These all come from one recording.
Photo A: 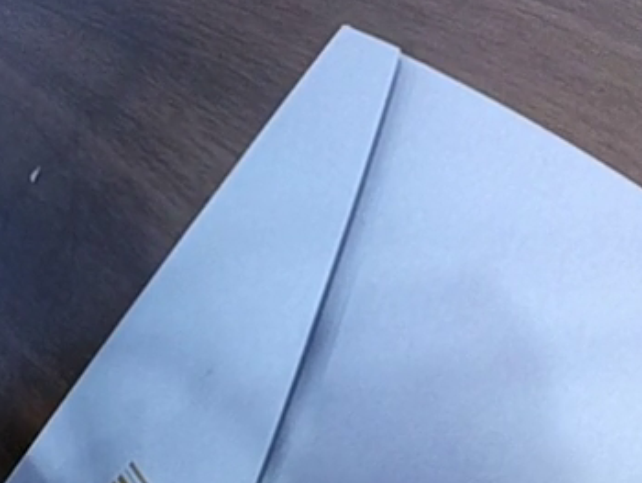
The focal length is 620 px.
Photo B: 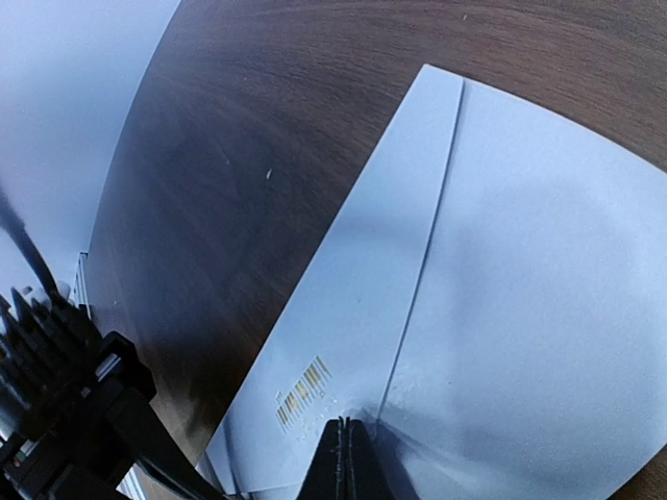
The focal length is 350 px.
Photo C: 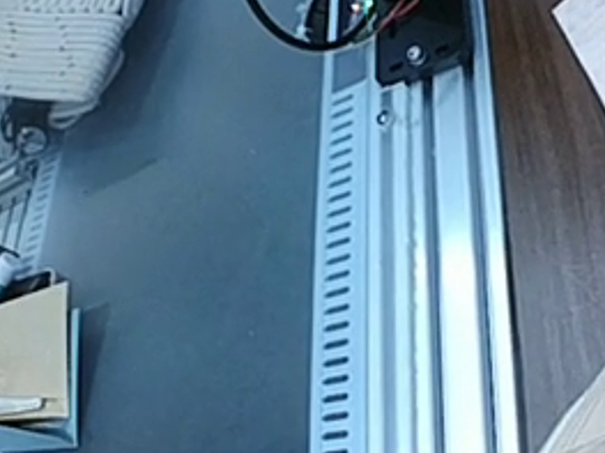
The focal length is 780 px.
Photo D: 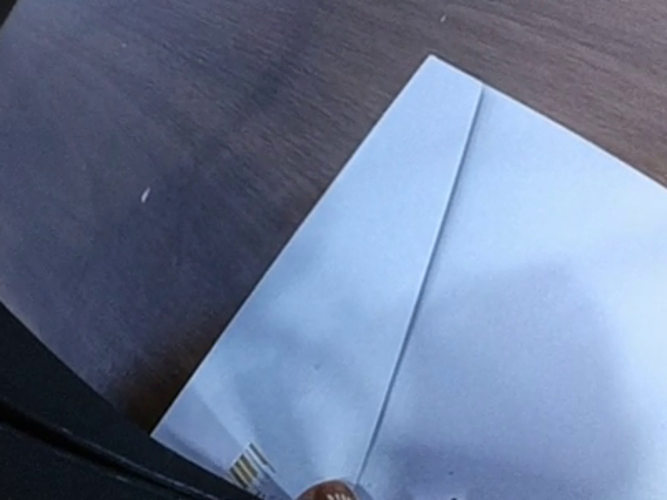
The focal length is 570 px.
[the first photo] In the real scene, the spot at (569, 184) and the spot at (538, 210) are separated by 0.7 cm, point to point.
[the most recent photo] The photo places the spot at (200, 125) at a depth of 15.9 cm.
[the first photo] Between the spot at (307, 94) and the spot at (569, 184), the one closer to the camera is the spot at (569, 184).
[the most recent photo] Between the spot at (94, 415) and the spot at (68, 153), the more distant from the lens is the spot at (68, 153).
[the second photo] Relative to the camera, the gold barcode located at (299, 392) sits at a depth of 11.5 cm.
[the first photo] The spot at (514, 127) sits 10.9 cm from the camera.
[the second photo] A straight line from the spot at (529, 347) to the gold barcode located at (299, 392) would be 7.7 cm long.
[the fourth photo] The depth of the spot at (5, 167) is 21.4 cm.
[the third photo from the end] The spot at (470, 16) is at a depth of 9.2 cm.
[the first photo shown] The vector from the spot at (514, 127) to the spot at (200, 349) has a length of 7.1 cm.
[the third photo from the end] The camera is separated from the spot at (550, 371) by 6.6 cm.
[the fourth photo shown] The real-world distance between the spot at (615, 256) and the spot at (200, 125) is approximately 11.7 cm.
